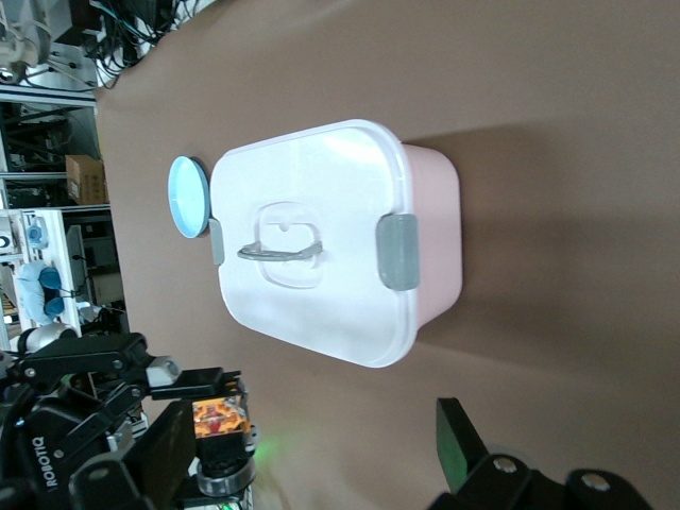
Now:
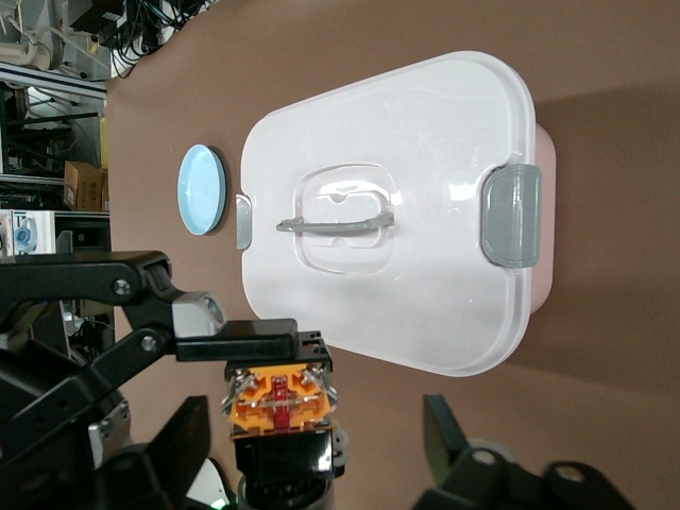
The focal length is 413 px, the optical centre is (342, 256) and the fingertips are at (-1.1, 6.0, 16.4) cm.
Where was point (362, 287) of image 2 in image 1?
[306, 299]
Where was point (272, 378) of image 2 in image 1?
[206, 406]
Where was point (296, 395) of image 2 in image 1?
[221, 414]
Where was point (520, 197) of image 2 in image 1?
[400, 239]
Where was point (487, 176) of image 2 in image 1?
[379, 221]
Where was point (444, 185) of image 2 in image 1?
[352, 225]
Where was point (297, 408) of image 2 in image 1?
[222, 420]
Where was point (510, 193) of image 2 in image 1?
[394, 236]
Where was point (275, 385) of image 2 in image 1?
[208, 409]
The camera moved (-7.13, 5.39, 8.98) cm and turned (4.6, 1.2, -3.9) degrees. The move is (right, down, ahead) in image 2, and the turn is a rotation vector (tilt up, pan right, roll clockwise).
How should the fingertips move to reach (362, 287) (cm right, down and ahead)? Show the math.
In image 1: (306, 299)
Lens distortion: small
With the camera's turn undone = (306, 299) rotated by (-4.6, -1.2, 3.9) degrees = (293, 330)
Disparity in x = 293 - 362 = -69 px
Pixels from centre = 293 - 342 = -49 px
Depth = (focal length · move right - pixels from centre · move ahead) / disparity = (413 · (-7.13) - (-49) · 8.98) / (-69) = (-2944.69 - (-440.02)) / (-69) = -2504.67 / (-69) = 36.3 cm
Right of the camera = (x - centre x) · depth / focal length = (362 - 342) · 36.3 / 413 = 1.8 cm
Down from the camera = (y - centre y) · depth / focal length = (287 - 256) · 36.3 / 413 = 2.7 cm
From the fingertips = (right, down, depth) - fingertips = (1.8, 2.7, 36.3) - (-1.1, 6.0, 16.4) = (2.9, -3.3, 19.9) cm
Between the fingers? no
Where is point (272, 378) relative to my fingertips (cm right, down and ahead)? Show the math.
In image 1: (206, 406)
Lens distortion: small
With the camera's turn undone = (206, 406) rotated by (-4.6, -1.2, 3.9) degrees = (180, 436)
Disparity in x = 180 - 272 = -92 px
Pixels from centre = 180 - 342 = -162 px
Depth = (focal length · move right - pixels from centre · move ahead) / disparity = (413 · (-7.13) - (-162) · 8.98) / (-92) = (-2944.69 - (-1454.76)) / (-92) = -1489.93 / (-92) = 16.2 cm
Right of the camera = (x - centre x) · depth / focal length = (272 - 342) · 16.2 / 413 = -2.7 cm
Down from the camera = (y - centre y) · depth / focal length = (378 - 256) · 16.2 / 413 = 4.8 cm
From the fingertips = (right, down, depth) - fingertips = (-2.7, 4.8, 16.2) - (-1.1, 6.0, 16.4) = (-1.6, -1.2, -0.2) cm
Between the fingers? maybe
